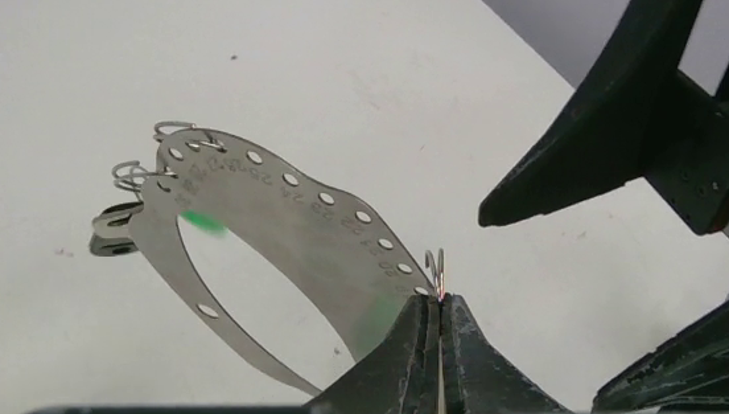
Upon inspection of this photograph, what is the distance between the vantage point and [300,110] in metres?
0.581

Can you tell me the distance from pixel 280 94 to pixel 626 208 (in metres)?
0.398

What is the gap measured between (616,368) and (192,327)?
1.206ft

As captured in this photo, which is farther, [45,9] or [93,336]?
[45,9]

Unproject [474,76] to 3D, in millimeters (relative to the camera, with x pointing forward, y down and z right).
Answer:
(698, -160, 136)

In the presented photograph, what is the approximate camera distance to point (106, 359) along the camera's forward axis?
1.318 ft

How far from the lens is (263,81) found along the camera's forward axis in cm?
58.9

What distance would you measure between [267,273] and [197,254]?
0.177ft

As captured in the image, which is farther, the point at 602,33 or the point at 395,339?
the point at 602,33

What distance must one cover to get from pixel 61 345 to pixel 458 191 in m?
0.359

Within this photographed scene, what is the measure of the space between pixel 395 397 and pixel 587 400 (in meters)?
0.457

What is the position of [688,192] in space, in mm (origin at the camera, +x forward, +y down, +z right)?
(195, -6, 118)

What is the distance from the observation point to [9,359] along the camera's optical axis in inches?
15.26

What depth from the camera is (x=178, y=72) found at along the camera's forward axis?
0.566 meters

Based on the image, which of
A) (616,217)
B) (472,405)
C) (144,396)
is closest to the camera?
(472,405)

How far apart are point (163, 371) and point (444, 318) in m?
0.335

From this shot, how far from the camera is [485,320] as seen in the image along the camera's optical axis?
49.5cm

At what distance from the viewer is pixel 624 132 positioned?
0.200 meters

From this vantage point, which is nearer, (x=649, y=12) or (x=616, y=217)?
(x=649, y=12)

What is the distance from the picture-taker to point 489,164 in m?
0.615

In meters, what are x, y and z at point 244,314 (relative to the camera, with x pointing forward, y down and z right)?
(0.444, 0.081, -0.088)

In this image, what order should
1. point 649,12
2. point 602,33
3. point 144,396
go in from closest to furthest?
point 649,12 → point 144,396 → point 602,33

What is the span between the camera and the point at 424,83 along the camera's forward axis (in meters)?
0.661
